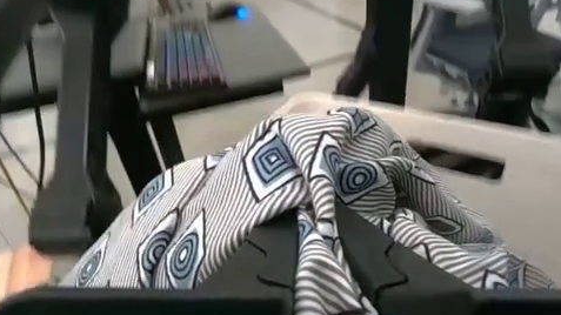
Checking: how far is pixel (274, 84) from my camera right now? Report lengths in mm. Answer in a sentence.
The camera is 803 millimeters from pixel (274, 84).
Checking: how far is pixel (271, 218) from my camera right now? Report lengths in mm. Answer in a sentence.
The camera is 87 millimeters from pixel (271, 218).
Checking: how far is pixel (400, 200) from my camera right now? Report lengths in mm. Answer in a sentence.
The camera is 110 millimeters from pixel (400, 200).
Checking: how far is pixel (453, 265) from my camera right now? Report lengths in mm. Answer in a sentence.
The camera is 97 millimeters from pixel (453, 265).
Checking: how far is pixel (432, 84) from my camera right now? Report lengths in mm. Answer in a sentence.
The camera is 2021 millimeters from pixel (432, 84).
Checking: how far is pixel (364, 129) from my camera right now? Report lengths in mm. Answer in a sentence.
The camera is 105 millimeters from pixel (364, 129).
